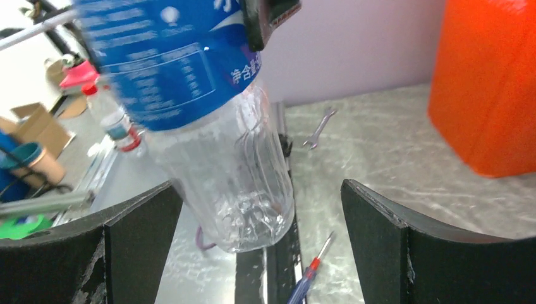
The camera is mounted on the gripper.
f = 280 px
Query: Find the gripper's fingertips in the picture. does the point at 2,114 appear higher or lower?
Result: higher
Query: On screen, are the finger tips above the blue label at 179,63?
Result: no
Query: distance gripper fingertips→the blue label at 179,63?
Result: 80 mm
